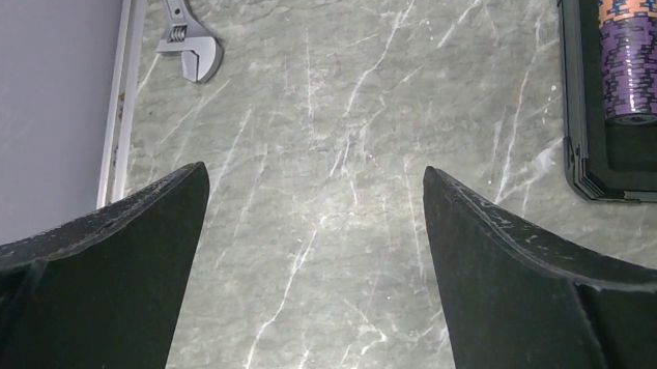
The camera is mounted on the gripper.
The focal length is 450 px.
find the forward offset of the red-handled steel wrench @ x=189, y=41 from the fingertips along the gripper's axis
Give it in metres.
0.264 m
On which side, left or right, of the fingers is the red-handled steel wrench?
Left
